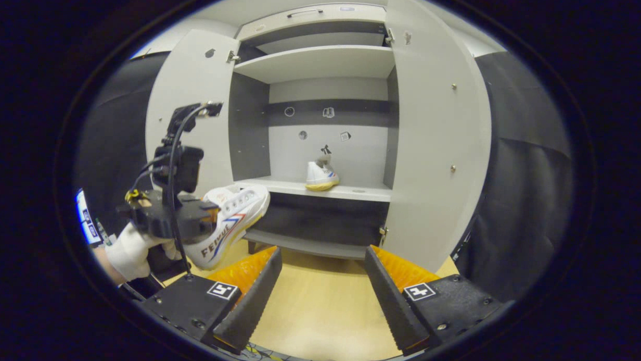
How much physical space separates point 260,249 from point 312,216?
0.878ft

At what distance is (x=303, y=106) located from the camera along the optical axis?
2.014ft

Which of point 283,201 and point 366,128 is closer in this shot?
point 366,128

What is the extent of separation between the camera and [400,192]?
1.026ft

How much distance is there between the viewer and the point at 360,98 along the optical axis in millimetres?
555

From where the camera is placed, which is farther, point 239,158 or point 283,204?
point 283,204

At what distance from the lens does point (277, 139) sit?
0.681 m

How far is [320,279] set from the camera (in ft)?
1.496

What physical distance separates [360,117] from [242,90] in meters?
0.450

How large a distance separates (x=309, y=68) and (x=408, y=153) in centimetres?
47.7

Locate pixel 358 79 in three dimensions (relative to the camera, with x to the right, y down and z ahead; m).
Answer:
(0.148, -0.452, 0.530)

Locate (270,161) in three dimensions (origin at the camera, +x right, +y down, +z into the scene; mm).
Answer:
(-221, -96, 718)

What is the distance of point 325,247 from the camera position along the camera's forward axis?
0.470 meters

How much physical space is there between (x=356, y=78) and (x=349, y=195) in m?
0.517

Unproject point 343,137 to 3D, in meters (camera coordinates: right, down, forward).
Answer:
(0.088, -0.186, 0.617)

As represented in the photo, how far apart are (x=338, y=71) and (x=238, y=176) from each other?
55.2cm

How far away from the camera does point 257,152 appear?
61.2cm

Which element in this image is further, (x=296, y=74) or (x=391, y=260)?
(x=296, y=74)

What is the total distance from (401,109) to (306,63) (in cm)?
36.0

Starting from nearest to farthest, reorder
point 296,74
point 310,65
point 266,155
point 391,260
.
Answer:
point 391,260 → point 310,65 → point 296,74 → point 266,155

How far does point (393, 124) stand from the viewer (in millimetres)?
469

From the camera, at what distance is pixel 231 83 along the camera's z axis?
0.392m

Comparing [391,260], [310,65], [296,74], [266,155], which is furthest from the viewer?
[266,155]
